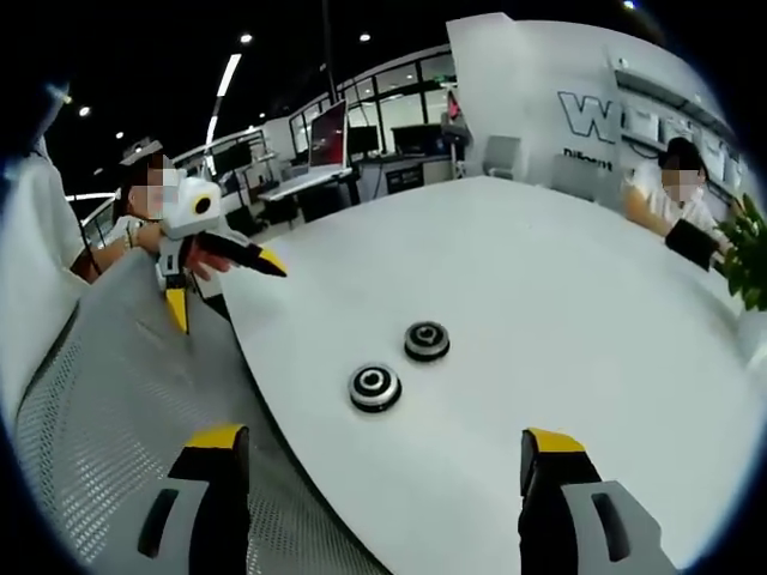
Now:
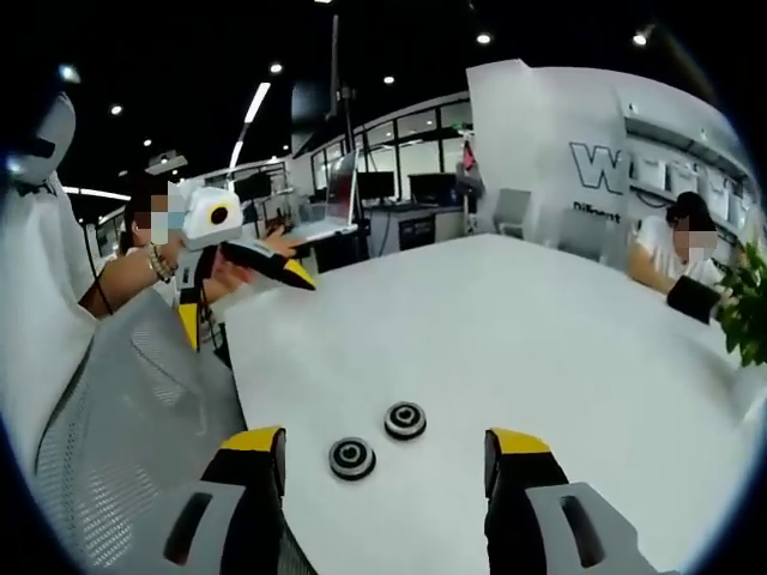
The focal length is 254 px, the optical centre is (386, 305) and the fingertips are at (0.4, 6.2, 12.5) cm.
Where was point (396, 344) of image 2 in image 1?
[403, 271]
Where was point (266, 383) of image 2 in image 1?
[270, 327]
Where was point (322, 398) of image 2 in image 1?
[333, 329]
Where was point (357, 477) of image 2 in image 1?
[382, 407]
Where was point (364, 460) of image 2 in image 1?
[388, 387]
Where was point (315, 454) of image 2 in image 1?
[333, 386]
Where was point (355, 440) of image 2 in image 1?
[376, 365]
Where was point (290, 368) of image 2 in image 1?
[294, 308]
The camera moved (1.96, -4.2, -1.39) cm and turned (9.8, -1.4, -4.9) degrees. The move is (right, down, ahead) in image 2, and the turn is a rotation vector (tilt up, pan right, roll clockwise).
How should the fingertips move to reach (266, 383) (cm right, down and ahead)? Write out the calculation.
Same point in image 1: (270, 327)
Lens distortion: too large to triangulate
Depth ≈ 31.7 cm
Right of the camera ≈ -16.8 cm
Down from the camera ≈ 11.0 cm
From the fingertips = (right, down, depth) − fingertips = (-16.8, 11.0, 31.7) − (0.4, 6.2, 12.5) = (-17.2, 4.8, 19.2) cm
Between the fingers? no
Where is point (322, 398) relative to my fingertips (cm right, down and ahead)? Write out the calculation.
Same point in image 1: (333, 329)
Lens distortion: too large to triangulate
Depth ≈ 29.6 cm
Right of the camera ≈ -7.9 cm
Down from the camera ≈ 11.6 cm
From the fingertips = (right, down, depth) − fingertips = (-7.9, 11.6, 29.6) − (0.4, 6.2, 12.5) = (-8.3, 5.4, 17.1) cm
Between the fingers? no
